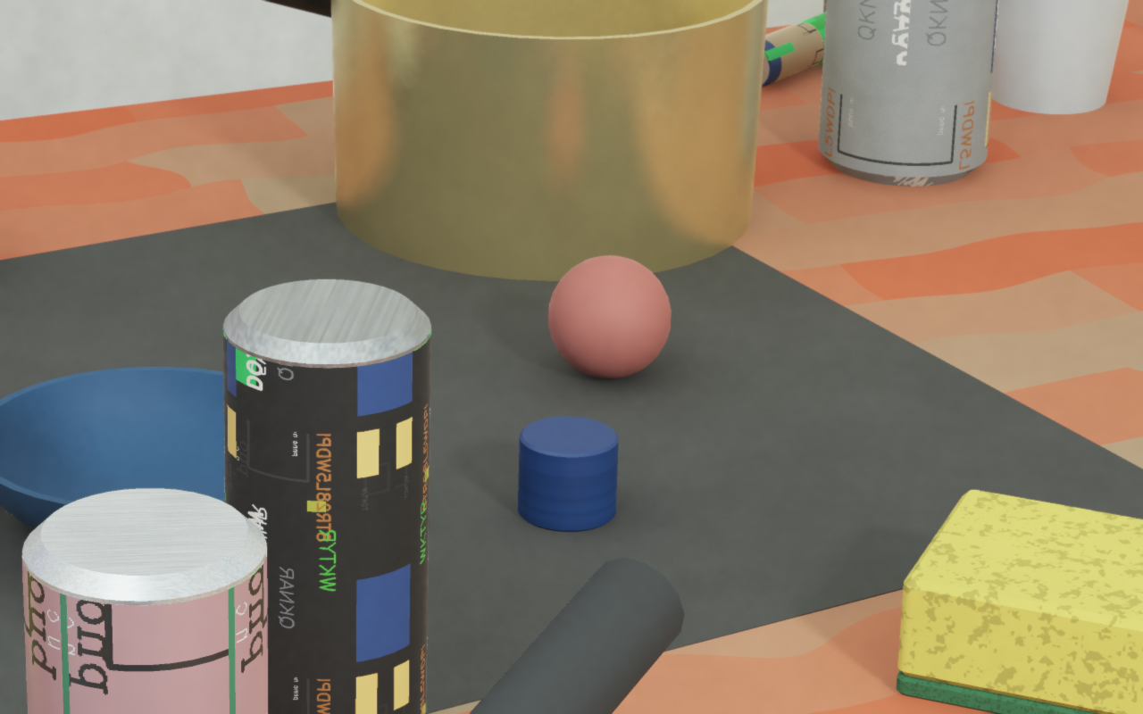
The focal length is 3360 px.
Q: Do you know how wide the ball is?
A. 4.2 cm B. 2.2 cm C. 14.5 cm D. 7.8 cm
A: A
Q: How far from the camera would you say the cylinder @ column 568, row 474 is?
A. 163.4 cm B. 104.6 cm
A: B
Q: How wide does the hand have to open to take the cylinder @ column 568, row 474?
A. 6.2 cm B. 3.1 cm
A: B
